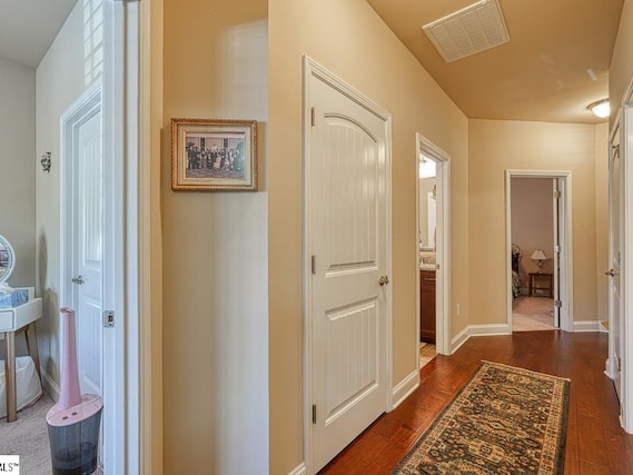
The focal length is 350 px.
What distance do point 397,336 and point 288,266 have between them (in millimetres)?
1332

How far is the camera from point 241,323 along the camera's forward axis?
1.43 m

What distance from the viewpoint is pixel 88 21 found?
6.73ft

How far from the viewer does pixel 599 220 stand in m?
4.39

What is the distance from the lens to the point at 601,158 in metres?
4.37

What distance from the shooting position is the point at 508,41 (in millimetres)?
2572

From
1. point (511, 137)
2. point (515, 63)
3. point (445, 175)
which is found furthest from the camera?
point (511, 137)

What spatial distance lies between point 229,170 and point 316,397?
1162 mm

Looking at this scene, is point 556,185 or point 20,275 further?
point 556,185

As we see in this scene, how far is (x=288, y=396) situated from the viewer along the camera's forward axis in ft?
5.06

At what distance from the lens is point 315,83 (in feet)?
5.62

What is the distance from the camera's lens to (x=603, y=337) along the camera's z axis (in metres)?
4.12

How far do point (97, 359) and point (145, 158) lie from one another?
148cm

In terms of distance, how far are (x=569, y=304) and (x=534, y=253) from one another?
9.71ft

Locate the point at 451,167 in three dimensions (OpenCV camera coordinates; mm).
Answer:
(1433, -747, 3695)

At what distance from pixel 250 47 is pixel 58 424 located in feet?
6.09

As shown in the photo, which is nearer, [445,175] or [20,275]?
[20,275]

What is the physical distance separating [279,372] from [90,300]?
1.43m

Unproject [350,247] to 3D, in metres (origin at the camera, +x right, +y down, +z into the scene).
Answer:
(0.20, 0.06, 2.00)

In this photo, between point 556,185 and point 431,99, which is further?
point 556,185

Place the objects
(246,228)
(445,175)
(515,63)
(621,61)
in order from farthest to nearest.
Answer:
(445,175), (515,63), (621,61), (246,228)

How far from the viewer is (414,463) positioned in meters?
1.80

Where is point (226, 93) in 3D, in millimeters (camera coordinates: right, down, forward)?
(-376, -598, 1439)
